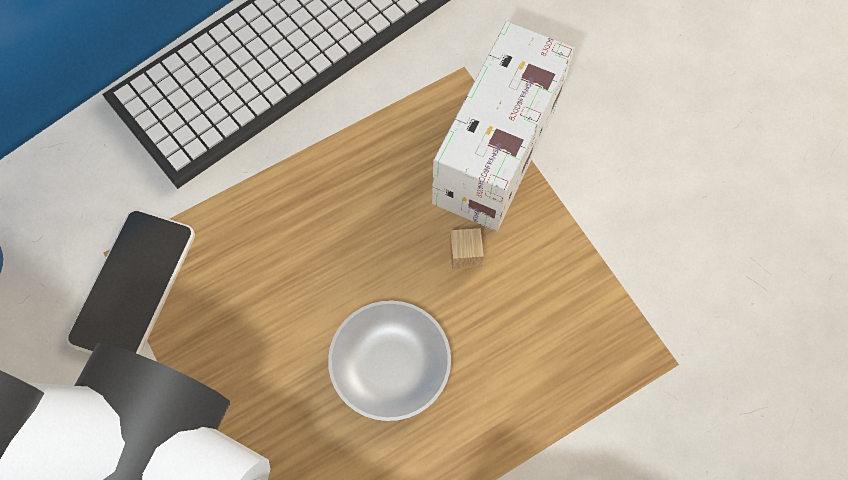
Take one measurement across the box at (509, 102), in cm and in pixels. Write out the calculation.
True size ≈ 18.1 cm
Endpoints: (457, 213), (541, 35)
Size in pixels = √((541 − 457)² + (213 − 35)²) = 197 px
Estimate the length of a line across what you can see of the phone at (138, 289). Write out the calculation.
True size ≈ 6.9 cm
Endpoints: (99, 271), (164, 302)
Size in pixels = √((164 − 99)² + (302 − 271)²) = 72 px
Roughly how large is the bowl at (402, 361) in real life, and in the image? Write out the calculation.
True size ≈ 10.7 cm
Endpoints: (328, 361), (450, 361)
Size in pixels = 450 − 328 = 122 px
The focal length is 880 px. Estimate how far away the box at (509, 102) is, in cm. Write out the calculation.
Distance from the camera = focal length × true size ÷ size in pixels = 880 × 18.1 ÷ 197 = 80.9 cm
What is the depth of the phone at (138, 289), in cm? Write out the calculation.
Distance from the camera = focal length × true size ÷ size in pixels = 880 × 6.9 ÷ 72 = 84.3 cm
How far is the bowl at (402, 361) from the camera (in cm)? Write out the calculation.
Distance from the camera = focal length × true size ÷ size in pixels = 880 × 10.7 ÷ 122 = 77.2 cm
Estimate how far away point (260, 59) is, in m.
0.892
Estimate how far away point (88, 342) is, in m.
0.790
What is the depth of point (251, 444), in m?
0.765
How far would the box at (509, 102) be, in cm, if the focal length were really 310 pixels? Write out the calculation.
Distance from the camera = focal length × true size ÷ size in pixels = 310 × 18.1 ÷ 197 = 28.5 cm
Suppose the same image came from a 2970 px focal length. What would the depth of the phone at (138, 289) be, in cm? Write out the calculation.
Distance from the camera = focal length × true size ÷ size in pixels = 2970 × 6.9 ÷ 72 = 284.6 cm
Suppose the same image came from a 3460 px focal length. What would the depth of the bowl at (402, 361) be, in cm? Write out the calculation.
Distance from the camera = focal length × true size ÷ size in pixels = 3460 × 10.7 ÷ 122 = 303.5 cm
